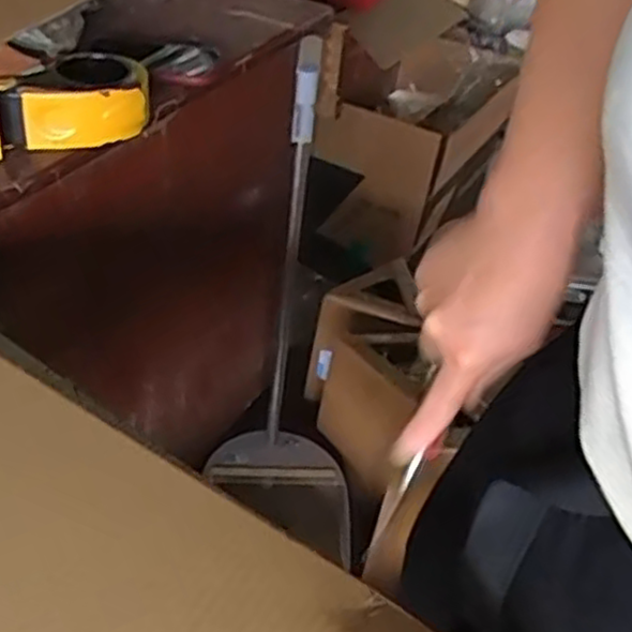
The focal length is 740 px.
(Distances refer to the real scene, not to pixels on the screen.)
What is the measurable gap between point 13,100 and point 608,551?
2.017 ft

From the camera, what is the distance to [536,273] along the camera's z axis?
0.396 meters

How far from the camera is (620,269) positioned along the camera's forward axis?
0.863 ft

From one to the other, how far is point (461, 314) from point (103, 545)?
26.1 cm

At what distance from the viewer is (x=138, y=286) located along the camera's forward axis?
3.363 ft

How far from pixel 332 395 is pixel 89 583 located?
0.937 metres

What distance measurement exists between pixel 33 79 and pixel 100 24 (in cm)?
27.4

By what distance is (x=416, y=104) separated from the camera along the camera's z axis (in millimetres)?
1780

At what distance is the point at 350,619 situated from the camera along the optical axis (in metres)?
0.443

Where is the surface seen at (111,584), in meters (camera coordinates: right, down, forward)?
(-0.127, 0.167, 0.431)

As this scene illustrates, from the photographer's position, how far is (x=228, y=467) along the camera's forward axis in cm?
129.7

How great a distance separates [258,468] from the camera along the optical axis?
1306mm

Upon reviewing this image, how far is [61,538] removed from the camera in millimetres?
452

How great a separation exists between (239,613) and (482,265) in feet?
0.799

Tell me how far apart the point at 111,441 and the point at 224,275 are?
2.323 ft

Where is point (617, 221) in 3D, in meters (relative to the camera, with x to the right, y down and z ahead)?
(0.090, -0.028, 0.255)

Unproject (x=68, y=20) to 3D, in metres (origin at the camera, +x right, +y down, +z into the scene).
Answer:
(-0.307, -0.357, 0.892)

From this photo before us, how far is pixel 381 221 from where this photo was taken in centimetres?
186.9
